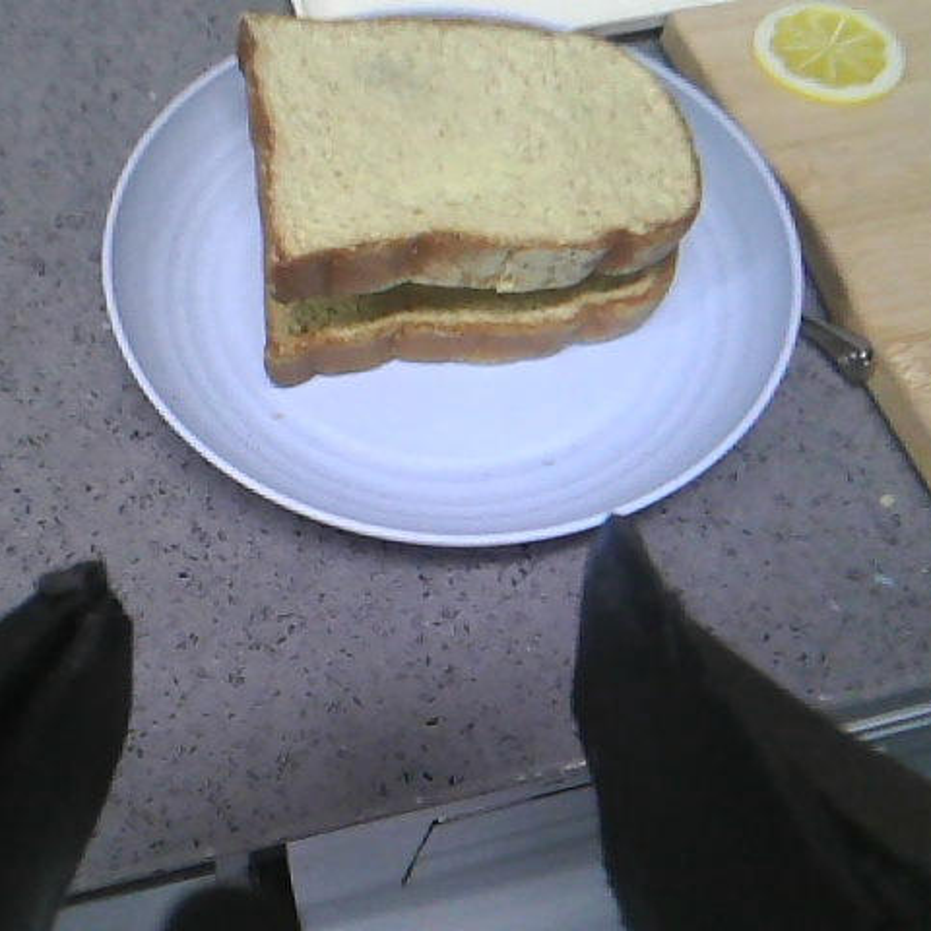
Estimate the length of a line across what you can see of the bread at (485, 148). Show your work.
True size ≈ 13.9 cm
Edges: (256, 157), (690, 141)
Size in the image = √((690 − 256)² + (157 − 141)²) = 434 px
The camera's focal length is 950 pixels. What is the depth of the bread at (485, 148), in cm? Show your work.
Distance = focal length × true size / size in the image = 950 × 13.9 / 434 = 30.4 cm
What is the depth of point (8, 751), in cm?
8.1
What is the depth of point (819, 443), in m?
0.30
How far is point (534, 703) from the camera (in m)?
0.27
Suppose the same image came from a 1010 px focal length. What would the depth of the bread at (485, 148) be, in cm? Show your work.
Distance = focal length × true size / size in the image = 1010 × 13.9 / 434 = 32.3 cm
